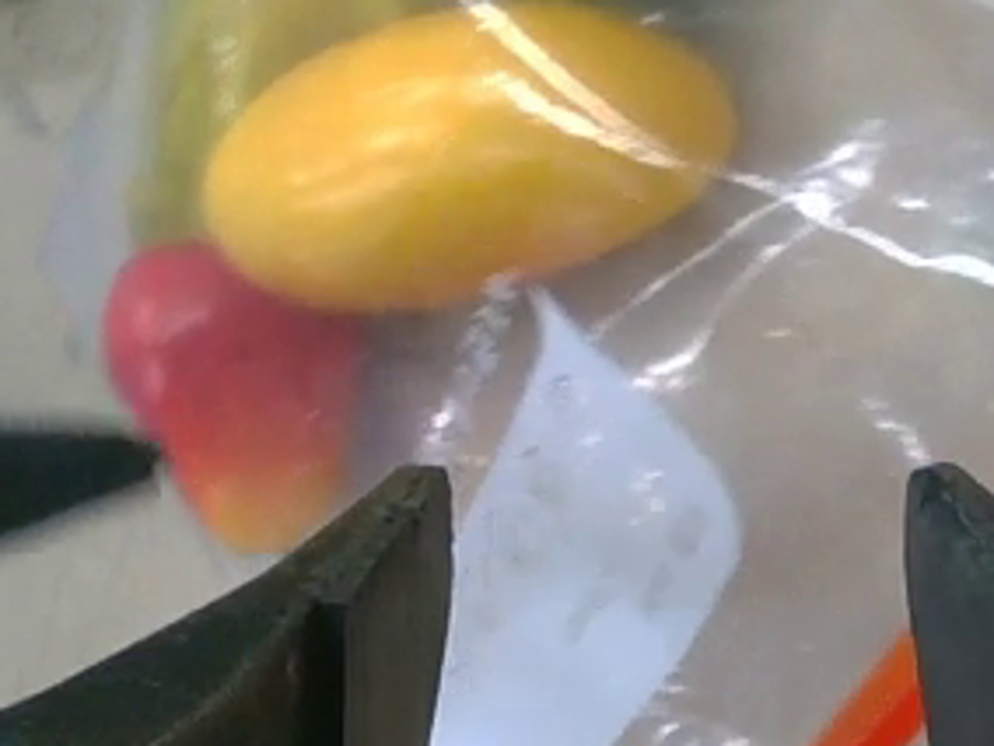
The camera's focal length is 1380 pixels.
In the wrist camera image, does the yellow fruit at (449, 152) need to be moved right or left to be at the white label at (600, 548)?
right

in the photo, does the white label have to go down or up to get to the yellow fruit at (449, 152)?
up

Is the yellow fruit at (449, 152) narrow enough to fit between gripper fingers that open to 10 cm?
yes

